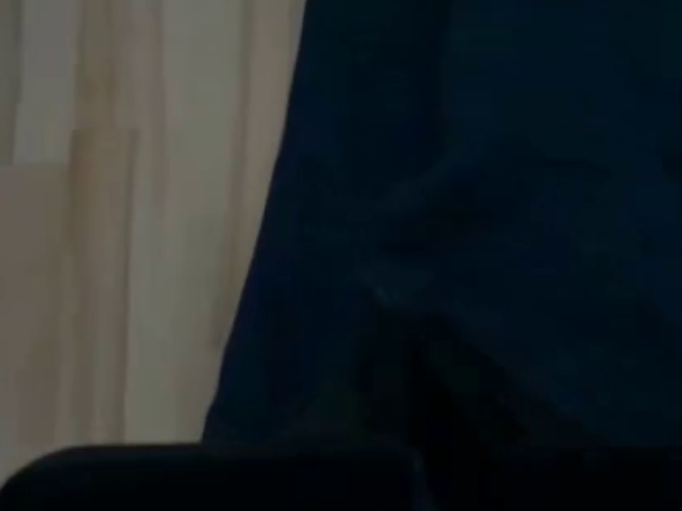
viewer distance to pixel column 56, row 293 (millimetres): 206
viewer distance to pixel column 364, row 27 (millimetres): 196
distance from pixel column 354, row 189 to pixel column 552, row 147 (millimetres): 70
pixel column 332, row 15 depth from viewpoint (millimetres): 198
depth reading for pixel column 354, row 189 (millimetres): 186
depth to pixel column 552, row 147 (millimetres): 178
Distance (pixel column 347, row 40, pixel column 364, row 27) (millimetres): 8
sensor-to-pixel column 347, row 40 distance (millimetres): 196
